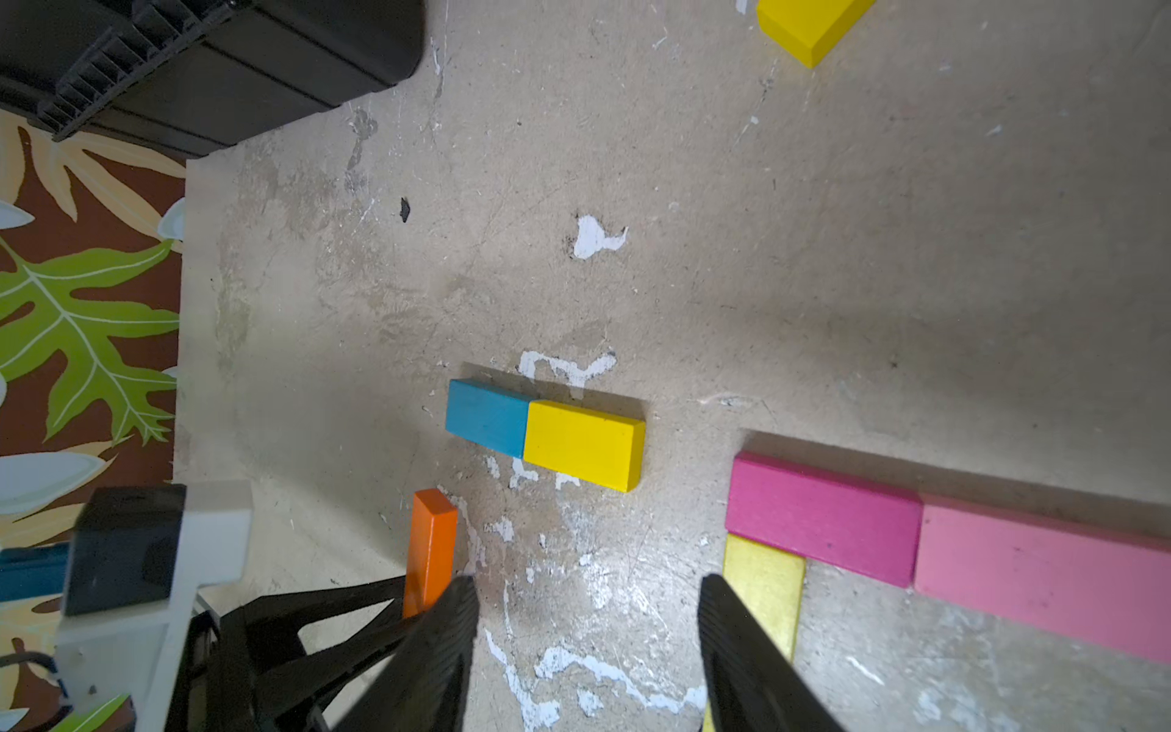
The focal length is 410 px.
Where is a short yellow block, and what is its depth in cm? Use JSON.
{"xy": [762, 570], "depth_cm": 16.0}
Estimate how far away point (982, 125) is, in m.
0.139
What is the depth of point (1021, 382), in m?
0.134
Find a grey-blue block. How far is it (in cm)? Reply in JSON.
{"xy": [485, 410], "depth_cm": 23.0}
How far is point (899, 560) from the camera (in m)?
0.138
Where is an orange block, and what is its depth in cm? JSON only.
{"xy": [433, 512], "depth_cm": 21.5}
